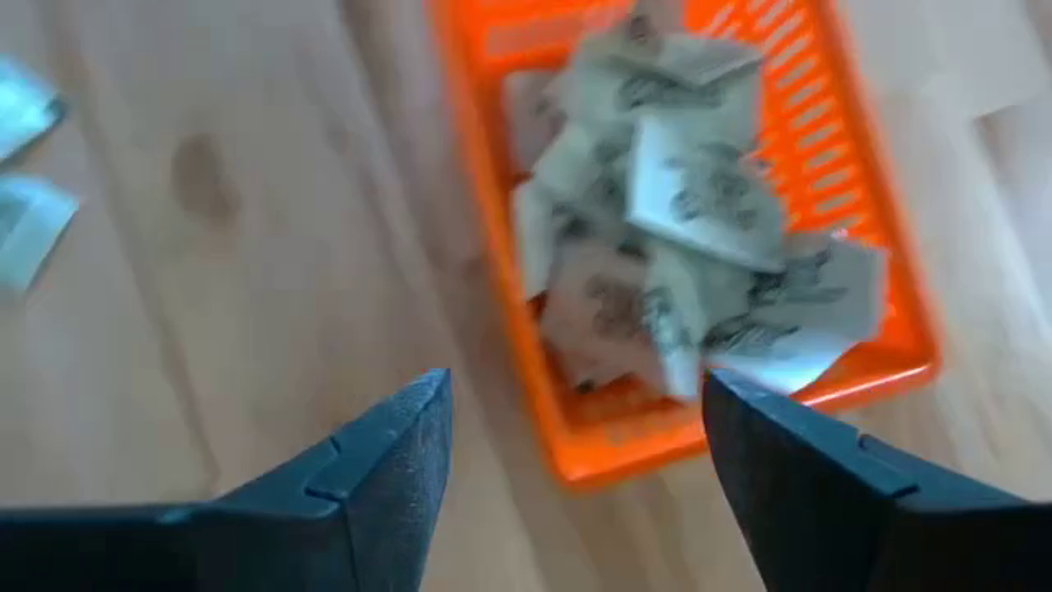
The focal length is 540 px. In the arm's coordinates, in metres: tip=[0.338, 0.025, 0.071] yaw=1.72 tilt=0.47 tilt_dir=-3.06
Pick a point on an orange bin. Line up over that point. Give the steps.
Orange bin: pixel (618, 430)
Spot straight below the gripper: (555, 376)
Error right in the image: about 0.016 m
Error up in the image: about -0.014 m
Image right, in the arm's axes = (cos(yaw), sin(yaw)) = (cos(1.72), sin(1.72)) = (-0.149, 0.989)
Image up, in the arm's axes = (-sin(yaw), cos(yaw)) = (-0.989, -0.149)
Move = error right * image right + error up * image up = 0.016 * (-0.149, 0.989) + (-0.014) * (-0.989, -0.149) = (0.011, 0.018) m
New position = tip + move = (0.338, 0.025) + (0.011, 0.018) = (0.349, 0.043) m
Length of the move = sqrt(0.011^2 + 0.018^2) = 0.021 m
Lined up before moving (within 0.02 m)? 0.021 >= 0.02, so no
